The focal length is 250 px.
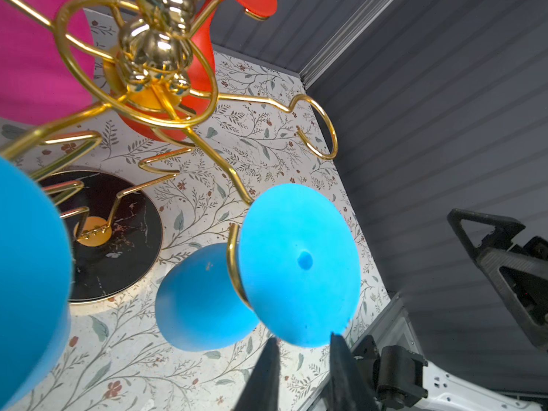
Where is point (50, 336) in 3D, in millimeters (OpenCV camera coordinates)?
(-53, 29, 67)

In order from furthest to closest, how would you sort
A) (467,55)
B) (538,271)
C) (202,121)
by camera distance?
1. (467,55)
2. (538,271)
3. (202,121)

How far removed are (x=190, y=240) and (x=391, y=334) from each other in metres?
0.569

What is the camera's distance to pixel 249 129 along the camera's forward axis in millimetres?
581

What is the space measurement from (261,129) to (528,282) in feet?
1.758

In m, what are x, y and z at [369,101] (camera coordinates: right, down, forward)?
(0.287, -0.290, 0.711)

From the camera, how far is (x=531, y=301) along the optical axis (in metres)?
0.184

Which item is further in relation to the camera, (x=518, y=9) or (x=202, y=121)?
(x=518, y=9)

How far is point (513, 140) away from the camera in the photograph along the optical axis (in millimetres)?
482

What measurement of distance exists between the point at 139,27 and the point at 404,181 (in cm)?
70.0

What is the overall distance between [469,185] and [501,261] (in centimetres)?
48.1

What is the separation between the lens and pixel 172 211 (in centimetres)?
41.4

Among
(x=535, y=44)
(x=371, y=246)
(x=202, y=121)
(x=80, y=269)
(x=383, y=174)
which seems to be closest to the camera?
(x=202, y=121)

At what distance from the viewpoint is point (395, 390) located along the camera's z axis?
0.403 metres

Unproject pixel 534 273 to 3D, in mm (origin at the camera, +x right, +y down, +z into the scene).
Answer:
(203, 50, 169)

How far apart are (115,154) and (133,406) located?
0.308m

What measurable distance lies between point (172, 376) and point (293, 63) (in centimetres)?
80.5

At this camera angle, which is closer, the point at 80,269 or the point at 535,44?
the point at 80,269

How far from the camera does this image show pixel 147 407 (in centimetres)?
31.5

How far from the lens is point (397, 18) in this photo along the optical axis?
626 mm

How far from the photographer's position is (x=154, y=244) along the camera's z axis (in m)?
0.364

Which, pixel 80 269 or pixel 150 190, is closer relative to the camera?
pixel 80 269

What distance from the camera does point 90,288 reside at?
31.1cm
